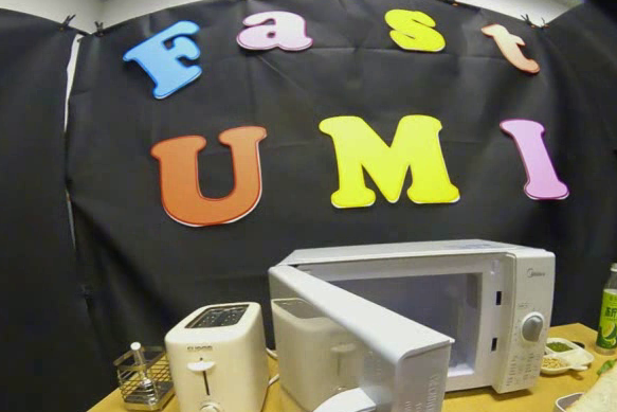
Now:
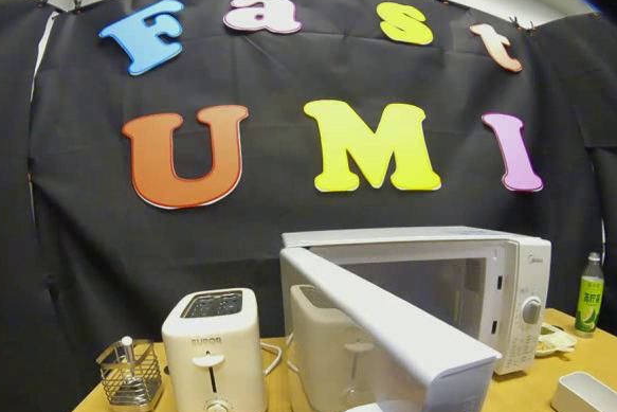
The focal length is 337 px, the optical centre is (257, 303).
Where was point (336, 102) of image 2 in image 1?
[350, 117]
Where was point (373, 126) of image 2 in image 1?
[388, 140]
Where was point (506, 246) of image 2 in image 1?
[504, 259]
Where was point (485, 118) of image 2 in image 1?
[503, 124]
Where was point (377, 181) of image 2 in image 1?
[393, 196]
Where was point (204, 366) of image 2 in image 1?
[198, 371]
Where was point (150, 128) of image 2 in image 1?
[176, 150]
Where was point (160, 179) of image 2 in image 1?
[187, 198]
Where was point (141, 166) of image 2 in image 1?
[169, 186]
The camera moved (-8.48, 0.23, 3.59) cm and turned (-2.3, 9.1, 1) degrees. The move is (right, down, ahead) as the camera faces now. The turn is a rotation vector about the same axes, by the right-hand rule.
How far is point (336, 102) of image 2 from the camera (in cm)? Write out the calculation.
In image 1: (350, 117)
Lens distortion: too large to triangulate
Depth: about 73.1 cm
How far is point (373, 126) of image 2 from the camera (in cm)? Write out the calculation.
In image 1: (388, 140)
Lens distortion: too large to triangulate
Depth: about 75.0 cm
